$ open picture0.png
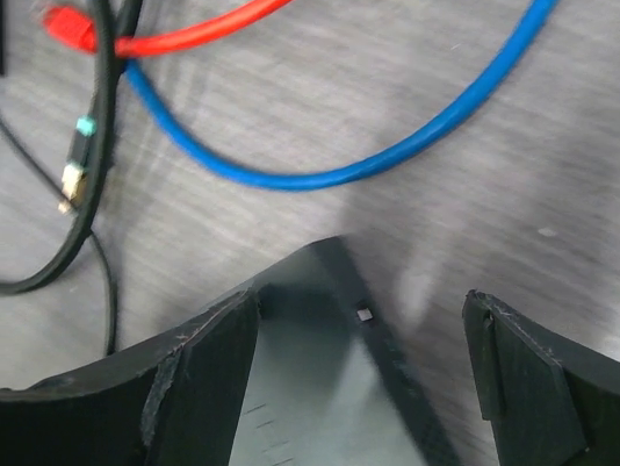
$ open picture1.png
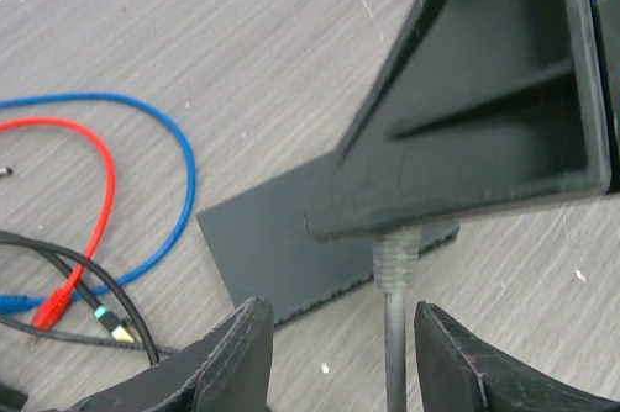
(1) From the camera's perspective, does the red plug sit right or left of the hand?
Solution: Left
